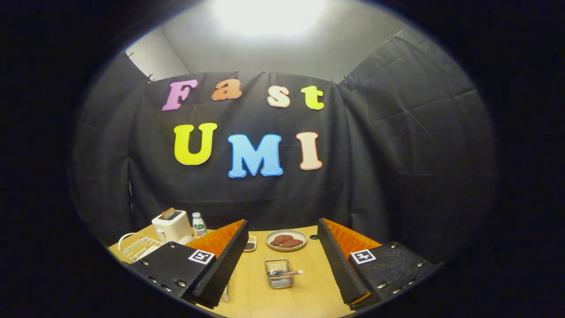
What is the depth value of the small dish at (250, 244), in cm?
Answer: 52.5
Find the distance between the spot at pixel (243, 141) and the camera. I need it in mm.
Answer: 883
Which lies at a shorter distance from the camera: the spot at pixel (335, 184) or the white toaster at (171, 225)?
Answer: white toaster at (171, 225)
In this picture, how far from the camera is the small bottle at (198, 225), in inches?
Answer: 18.4
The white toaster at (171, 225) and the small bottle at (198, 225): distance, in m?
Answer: 0.127
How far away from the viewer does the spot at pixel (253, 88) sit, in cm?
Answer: 94.7
